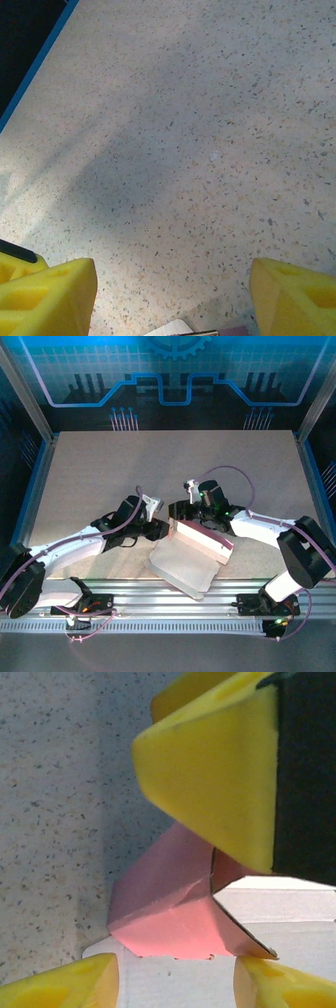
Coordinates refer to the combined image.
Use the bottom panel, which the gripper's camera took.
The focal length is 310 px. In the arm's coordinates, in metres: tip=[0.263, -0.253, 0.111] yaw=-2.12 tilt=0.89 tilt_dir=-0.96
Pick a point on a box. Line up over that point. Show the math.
Box: pixel (164, 907)
Where the gripper would land: (102, 966)
Error right in the picture ≈ -0.001 m
Error up in the picture ≈ 0.021 m
Picture right, in the arm's axes = (cos(yaw), sin(yaw)) = (cos(-2.12), sin(-2.12)) = (-0.522, -0.853)
Picture up, in the arm's axes = (-sin(yaw), cos(yaw)) = (0.853, -0.522)
Move = error right · picture right + error up · picture up = -0.001 · (-0.522, -0.853) + 0.021 · (0.853, -0.522) = (0.018, -0.010) m
Target = tip + move = (0.263, -0.253) + (0.018, -0.010) = (0.281, -0.263) m
Length of the move = √(0.018² + (-0.010)²) = 0.021 m
Lined up before moving (within 0.02 m)? 0.021 ≥ 0.02, so no
